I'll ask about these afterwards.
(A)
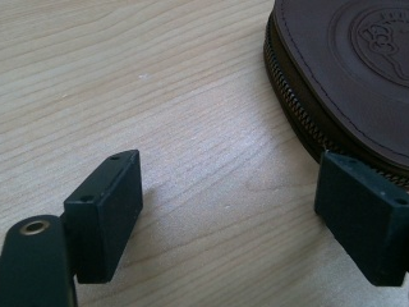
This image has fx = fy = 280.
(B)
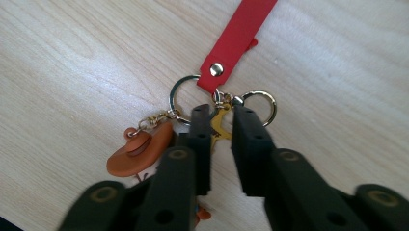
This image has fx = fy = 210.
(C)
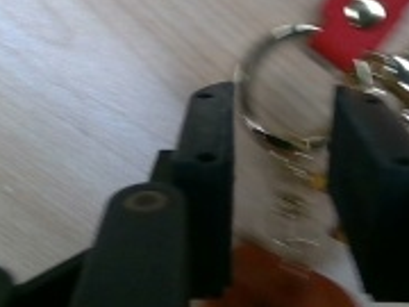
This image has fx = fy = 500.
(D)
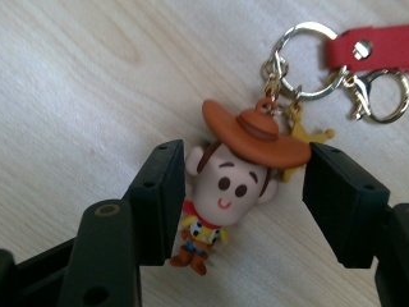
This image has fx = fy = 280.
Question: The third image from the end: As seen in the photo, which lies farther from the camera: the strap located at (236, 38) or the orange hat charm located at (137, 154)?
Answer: the strap

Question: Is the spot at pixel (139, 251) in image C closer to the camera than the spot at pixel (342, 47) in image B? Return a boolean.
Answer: true

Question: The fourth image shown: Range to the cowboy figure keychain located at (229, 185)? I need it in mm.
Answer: 97 millimeters

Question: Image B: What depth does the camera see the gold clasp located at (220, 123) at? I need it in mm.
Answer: 113 millimeters

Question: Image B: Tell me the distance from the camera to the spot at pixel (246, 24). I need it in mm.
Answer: 116 millimeters

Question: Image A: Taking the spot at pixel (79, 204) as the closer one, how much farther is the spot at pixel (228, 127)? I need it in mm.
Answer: 63 millimeters

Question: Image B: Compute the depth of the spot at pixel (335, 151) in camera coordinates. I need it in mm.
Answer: 131 millimeters

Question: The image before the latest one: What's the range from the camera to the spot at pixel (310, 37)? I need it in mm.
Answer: 114 millimeters

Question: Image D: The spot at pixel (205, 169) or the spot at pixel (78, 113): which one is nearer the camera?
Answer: the spot at pixel (205, 169)

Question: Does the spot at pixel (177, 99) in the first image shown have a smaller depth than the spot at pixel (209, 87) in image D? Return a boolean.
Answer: false

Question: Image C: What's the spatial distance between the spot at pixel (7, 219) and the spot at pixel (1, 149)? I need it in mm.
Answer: 19 millimeters

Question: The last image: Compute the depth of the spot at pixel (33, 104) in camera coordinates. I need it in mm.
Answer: 111 millimeters

